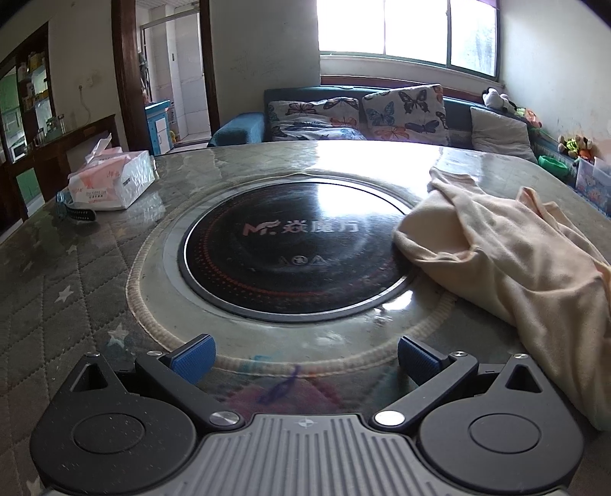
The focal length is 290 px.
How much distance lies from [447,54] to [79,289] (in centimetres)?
329.0

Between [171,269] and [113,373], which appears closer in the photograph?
[113,373]

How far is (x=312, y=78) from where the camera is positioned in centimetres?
170.2

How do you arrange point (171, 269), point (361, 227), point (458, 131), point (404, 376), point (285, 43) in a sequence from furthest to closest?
1. point (458, 131)
2. point (285, 43)
3. point (361, 227)
4. point (171, 269)
5. point (404, 376)

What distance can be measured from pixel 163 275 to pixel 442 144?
2.015 metres

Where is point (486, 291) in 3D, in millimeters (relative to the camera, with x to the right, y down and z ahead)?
(128, 15, 173)

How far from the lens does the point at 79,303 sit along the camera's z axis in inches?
7.45

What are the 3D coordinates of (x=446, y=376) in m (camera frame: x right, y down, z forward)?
(0.045, 0.035, 0.080)

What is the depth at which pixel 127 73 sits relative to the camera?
151.3 cm

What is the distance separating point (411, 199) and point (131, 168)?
1.219 ft

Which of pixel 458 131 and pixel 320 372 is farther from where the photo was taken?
pixel 458 131

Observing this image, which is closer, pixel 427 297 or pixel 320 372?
pixel 320 372

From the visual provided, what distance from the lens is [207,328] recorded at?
0.175 m

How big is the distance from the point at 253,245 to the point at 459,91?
275.4 centimetres

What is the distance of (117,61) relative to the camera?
139.4 centimetres

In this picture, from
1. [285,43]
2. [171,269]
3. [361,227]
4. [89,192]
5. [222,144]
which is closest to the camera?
[171,269]

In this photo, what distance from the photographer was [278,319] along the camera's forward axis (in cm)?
18.2

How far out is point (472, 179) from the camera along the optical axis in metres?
0.339

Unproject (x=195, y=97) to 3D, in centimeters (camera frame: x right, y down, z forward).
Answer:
(-165.4, -256.8, 339.6)

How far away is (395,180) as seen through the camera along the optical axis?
358mm

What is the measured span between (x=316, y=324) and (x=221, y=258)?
10.8cm

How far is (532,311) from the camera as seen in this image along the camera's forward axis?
0.501 ft

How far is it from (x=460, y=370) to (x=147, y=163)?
0.445 m
